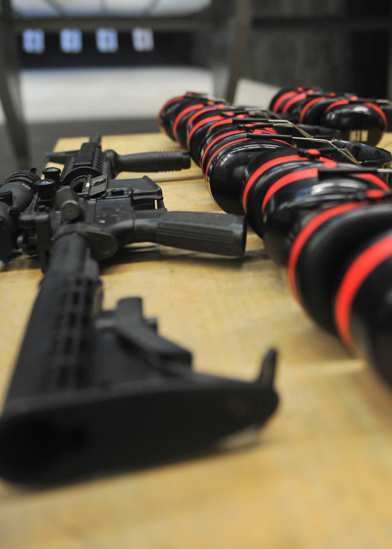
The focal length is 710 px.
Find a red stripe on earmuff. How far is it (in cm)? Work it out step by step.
Pixel: (305, 237)
Endpoints: (287, 275), (352, 202)
Span in the image = sqrt((352 - 287)**2 + (275 - 202)**2) = 98 px
True span ~ 7.2 cm
Distance = focal length * true span / span in the image = 710 * 7.2 / 98 = 52.2 cm
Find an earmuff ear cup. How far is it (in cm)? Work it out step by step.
Pixel: (234, 169)
Endpoints: (215, 201), (250, 139)
Span in the image = sqrt((250 - 215)**2 + (201 - 139)**2) = 71 px
True span ~ 7.4 cm
Distance = focal length * true span / span in the image = 710 * 7.4 / 71 = 74.0 cm
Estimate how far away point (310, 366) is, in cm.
53.1
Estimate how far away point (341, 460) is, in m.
0.466
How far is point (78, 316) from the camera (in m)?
0.497
